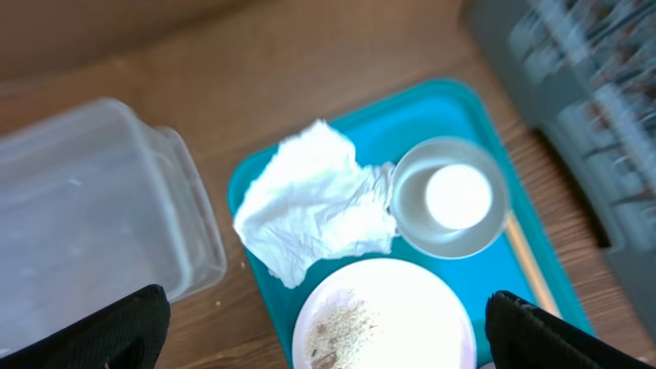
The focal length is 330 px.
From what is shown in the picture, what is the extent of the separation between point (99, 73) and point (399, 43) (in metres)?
0.367

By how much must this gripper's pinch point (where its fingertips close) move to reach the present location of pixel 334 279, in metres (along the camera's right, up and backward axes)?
(0.005, -0.065, -0.256)

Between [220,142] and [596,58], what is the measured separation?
378 millimetres

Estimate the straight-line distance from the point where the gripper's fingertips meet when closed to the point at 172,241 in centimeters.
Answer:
22.3

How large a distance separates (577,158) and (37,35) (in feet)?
1.883

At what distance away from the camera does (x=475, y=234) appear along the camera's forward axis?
32.8 centimetres

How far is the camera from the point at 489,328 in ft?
0.311

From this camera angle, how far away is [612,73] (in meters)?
0.283

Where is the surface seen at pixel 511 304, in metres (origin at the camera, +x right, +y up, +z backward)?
(0.046, -0.030, -0.084)

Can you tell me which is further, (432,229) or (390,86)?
(390,86)

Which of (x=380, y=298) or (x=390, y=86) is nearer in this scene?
(x=380, y=298)

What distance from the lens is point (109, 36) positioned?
1.242 feet

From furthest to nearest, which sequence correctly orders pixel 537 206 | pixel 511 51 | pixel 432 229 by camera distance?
pixel 537 206, pixel 511 51, pixel 432 229

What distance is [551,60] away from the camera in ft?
1.005

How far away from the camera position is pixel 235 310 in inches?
14.52

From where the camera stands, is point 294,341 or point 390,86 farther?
point 390,86

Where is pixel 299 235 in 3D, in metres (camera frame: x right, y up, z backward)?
(-0.031, -0.050, -0.337)

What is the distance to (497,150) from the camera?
36.8 cm

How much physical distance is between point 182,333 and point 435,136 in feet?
1.177

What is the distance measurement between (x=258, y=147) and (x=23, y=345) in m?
0.339

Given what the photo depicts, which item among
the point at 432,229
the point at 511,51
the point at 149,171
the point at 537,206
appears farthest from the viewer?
the point at 537,206

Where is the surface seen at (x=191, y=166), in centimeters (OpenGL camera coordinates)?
(-16.0, 2.2, -38.2)

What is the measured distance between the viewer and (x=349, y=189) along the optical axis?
13.54 inches

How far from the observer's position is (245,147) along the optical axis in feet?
1.274

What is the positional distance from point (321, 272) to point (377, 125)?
0.177 meters

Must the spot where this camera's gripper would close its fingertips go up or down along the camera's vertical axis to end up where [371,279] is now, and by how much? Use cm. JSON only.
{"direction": "down", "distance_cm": 6.6}

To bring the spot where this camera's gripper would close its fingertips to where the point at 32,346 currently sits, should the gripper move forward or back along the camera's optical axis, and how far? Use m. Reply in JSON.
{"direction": "back", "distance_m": 0.036}
